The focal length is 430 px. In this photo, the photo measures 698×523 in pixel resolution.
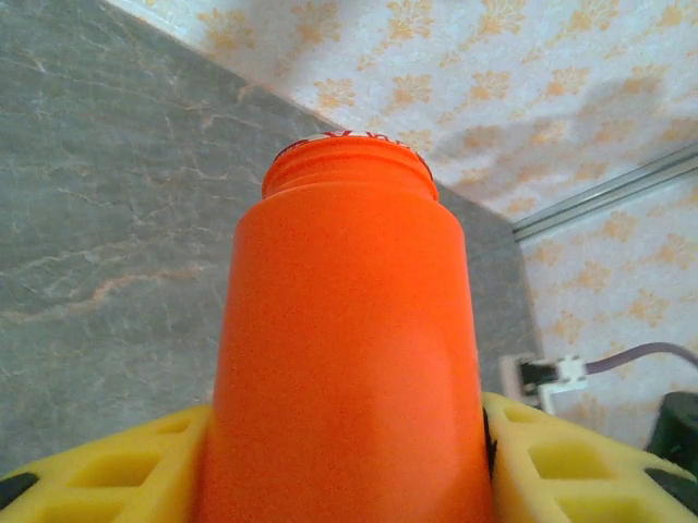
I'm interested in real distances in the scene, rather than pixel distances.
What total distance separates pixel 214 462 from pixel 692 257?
772 millimetres

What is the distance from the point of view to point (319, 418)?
63 millimetres

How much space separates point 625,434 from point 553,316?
21.0 cm

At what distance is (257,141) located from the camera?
0.464 metres

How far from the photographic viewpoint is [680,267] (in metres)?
0.633

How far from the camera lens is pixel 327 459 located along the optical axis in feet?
0.198

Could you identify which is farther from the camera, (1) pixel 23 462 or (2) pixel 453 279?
(1) pixel 23 462

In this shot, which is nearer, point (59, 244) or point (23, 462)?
point (23, 462)

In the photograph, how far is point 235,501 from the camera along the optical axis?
6.2cm

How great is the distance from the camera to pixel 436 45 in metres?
0.467

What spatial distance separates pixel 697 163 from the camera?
629 mm

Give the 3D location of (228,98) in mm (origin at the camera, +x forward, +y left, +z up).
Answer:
(458, 124, 176)

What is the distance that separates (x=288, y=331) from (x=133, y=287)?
0.302 metres

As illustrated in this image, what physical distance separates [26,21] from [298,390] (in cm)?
43.2

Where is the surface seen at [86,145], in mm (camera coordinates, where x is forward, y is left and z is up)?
(342, 206, 94)

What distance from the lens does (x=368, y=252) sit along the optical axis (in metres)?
0.072

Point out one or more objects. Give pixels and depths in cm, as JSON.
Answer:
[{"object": "orange bottle", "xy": [349, 327], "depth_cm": 6.7}]
